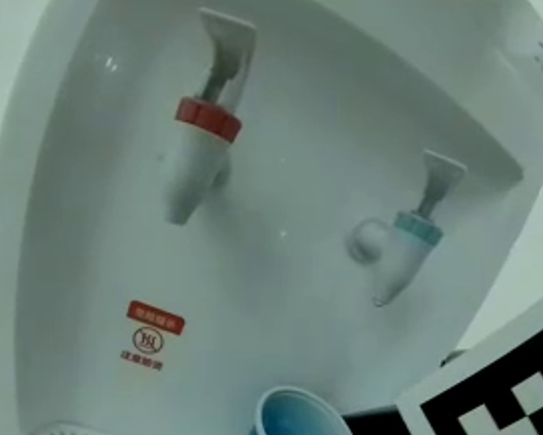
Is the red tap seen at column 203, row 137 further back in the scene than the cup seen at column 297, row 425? no
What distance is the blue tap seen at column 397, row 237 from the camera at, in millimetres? 140 millimetres
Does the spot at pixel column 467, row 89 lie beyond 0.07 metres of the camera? yes
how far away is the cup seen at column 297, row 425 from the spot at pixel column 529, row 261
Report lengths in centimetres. 51.4 centimetres
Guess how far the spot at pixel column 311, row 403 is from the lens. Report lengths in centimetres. 17.6 centimetres
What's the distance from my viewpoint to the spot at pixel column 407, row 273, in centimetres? 13.6 centimetres
